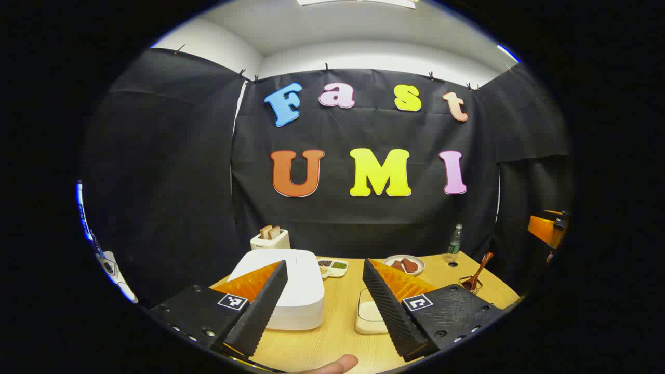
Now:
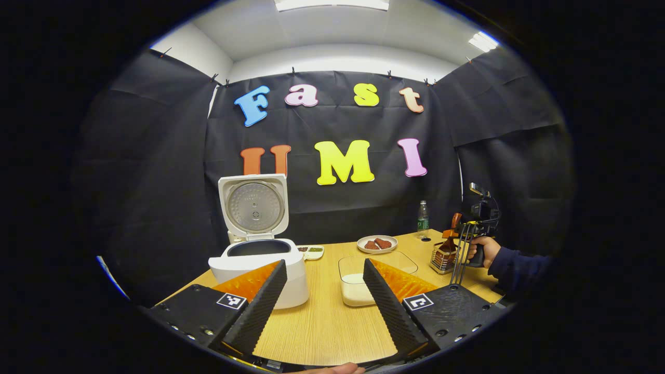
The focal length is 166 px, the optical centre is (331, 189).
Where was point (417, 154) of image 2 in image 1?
[458, 169]
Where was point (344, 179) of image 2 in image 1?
[378, 192]
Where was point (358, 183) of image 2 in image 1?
[393, 197]
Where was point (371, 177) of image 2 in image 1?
[407, 192]
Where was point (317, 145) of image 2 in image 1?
[352, 152]
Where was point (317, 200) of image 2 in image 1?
[348, 211]
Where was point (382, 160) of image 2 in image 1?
[421, 173]
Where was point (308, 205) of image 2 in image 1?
[338, 217]
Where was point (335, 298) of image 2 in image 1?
[348, 322]
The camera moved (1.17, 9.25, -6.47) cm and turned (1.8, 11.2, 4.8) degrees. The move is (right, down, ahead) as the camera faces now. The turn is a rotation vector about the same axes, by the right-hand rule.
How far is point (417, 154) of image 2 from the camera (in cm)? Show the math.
Match in image 1: (458, 169)
Lens distortion: too large to triangulate
Estimated depth ≈ 94.1 cm
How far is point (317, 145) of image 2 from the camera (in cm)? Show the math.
Match in image 1: (352, 152)
Lens distortion: too large to triangulate
Estimated depth ≈ 93.7 cm
